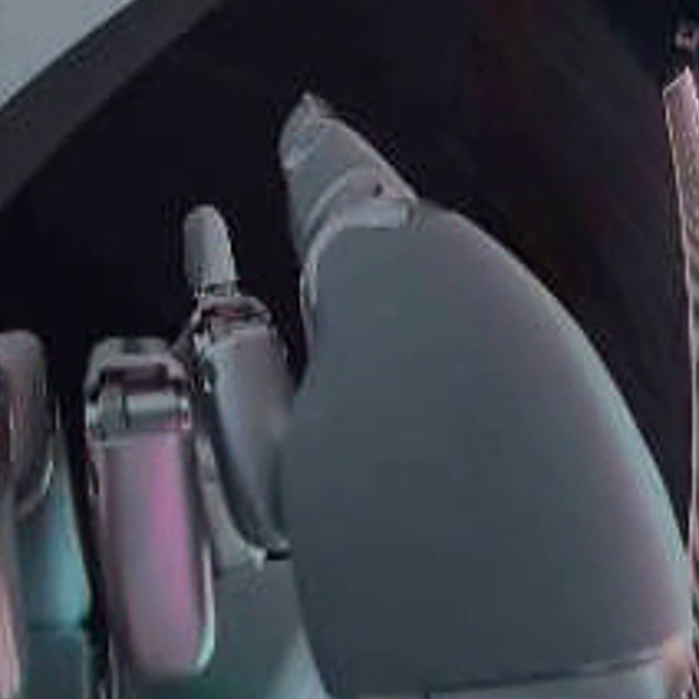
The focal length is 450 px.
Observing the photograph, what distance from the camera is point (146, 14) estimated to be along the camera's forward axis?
0.290 m

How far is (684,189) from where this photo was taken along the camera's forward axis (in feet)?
5.790

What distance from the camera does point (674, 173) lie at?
1851 mm

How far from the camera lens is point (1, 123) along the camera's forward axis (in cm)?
21.3

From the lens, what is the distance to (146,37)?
1.032 feet
